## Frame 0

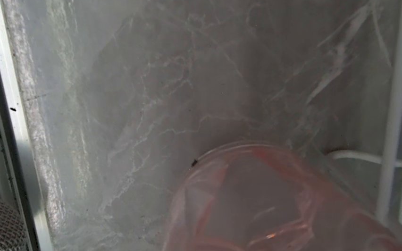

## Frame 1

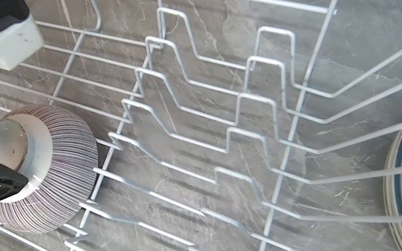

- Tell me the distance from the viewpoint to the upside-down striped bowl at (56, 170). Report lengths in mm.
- 245mm
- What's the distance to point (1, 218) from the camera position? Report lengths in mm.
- 244mm
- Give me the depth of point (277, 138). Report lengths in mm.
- 294mm
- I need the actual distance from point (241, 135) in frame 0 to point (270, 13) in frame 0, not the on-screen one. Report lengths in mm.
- 58mm
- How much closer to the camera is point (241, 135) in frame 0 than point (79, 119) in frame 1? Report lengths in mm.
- 107mm
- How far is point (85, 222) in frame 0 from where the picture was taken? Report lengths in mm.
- 169mm
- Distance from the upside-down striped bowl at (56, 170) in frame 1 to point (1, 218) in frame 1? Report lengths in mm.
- 63mm
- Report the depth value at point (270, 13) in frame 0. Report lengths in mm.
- 160mm
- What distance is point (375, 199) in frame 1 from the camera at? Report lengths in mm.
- 276mm
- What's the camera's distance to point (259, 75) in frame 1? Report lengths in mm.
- 319mm
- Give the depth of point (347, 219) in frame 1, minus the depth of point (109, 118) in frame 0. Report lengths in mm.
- 109mm
